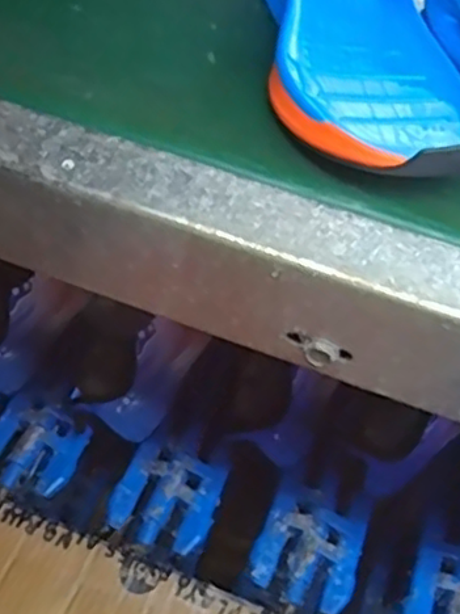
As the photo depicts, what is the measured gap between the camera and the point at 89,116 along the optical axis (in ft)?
1.22

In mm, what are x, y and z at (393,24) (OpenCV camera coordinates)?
(87, -150, 412)

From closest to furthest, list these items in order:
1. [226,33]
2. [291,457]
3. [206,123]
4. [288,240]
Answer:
[288,240] < [206,123] < [226,33] < [291,457]

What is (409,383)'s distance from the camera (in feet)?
1.21

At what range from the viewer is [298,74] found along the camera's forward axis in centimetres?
37.6

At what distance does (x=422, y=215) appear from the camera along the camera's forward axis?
349 mm

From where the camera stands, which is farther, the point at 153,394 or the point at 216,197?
the point at 153,394

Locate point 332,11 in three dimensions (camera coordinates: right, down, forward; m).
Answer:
(0.054, -0.157, 0.412)

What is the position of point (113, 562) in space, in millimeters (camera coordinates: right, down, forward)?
(-97, 213, 606)

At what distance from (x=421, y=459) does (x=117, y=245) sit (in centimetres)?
45.1

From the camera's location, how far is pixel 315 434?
710 millimetres

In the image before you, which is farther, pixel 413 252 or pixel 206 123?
pixel 206 123

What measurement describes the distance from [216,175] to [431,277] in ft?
0.36

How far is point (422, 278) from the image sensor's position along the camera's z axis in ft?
1.08

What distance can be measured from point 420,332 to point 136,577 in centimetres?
37.7

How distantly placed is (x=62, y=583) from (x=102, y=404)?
166 mm

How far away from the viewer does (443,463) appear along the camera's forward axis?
0.86m

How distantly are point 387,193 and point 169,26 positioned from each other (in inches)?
6.39

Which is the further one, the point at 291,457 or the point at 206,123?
the point at 291,457

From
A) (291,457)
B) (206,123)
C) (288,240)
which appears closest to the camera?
(288,240)

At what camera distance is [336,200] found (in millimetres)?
350

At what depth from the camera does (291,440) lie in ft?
2.30

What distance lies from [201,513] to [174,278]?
0.38 m
